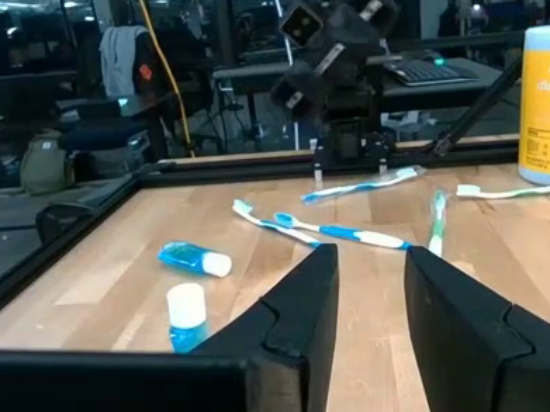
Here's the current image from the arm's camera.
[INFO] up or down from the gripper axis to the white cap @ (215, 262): Down
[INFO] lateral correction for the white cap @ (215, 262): Left
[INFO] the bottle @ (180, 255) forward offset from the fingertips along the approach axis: 348 millimetres
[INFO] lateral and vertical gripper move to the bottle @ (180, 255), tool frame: Left by 174 millimetres / down by 189 millimetres
